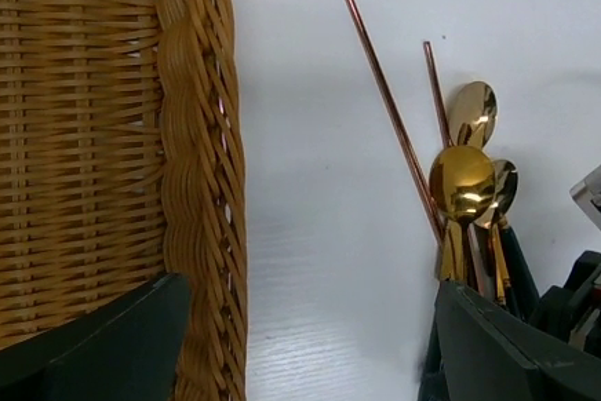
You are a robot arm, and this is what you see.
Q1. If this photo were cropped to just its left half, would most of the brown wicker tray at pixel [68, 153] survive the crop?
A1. yes

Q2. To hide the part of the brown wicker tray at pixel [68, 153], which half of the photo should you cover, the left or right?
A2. left

